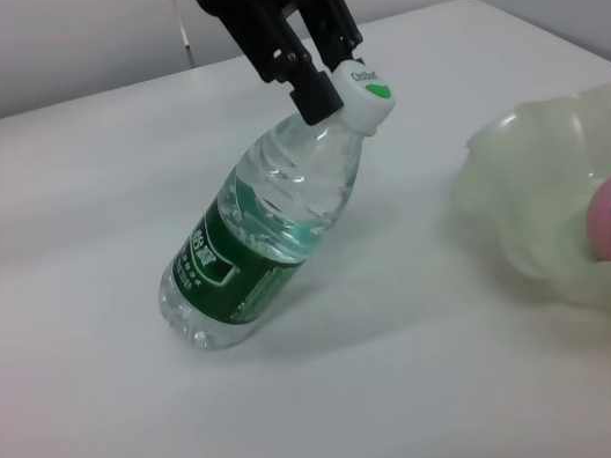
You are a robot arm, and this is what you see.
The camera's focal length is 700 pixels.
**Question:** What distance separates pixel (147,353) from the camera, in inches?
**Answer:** 16.5 inches

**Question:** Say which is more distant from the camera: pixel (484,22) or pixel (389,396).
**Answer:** Pixel (484,22)

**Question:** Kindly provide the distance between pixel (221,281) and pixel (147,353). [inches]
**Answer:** 3.5 inches

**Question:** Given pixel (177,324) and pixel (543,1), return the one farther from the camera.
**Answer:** Pixel (543,1)

